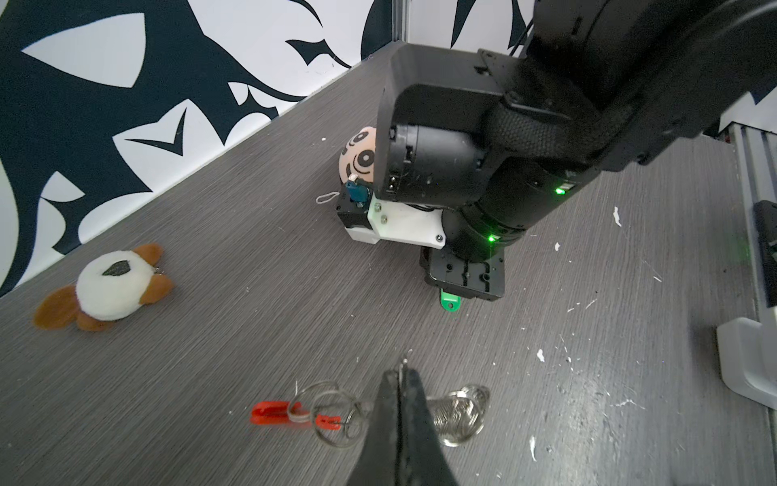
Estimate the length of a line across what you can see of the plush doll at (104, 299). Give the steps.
Actual span ≈ 6.5 cm
Opposite edges: (86, 265), (116, 320)
Span in the image = sqrt((116 - 86)^2 + (320 - 265)^2) = 63 px
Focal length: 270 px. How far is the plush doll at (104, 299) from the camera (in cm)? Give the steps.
Depth = focal length * actual span / span in the image = 270 * 6.5 / 63 = 27.9 cm
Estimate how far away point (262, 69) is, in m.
0.48
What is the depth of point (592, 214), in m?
0.38
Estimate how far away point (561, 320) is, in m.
0.30
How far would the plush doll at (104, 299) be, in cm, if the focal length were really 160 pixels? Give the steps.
Depth = focal length * actual span / span in the image = 160 * 6.5 / 63 = 16.5 cm
